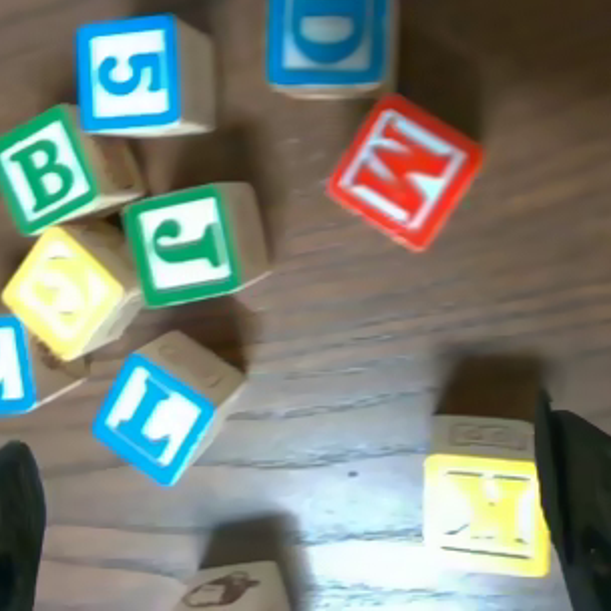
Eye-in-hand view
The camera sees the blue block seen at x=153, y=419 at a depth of 0.187 m.
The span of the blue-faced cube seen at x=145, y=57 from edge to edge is 0.040 m.
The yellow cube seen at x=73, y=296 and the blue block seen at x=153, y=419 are 0.043 m apart.
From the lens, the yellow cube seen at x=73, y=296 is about 0.191 m away.
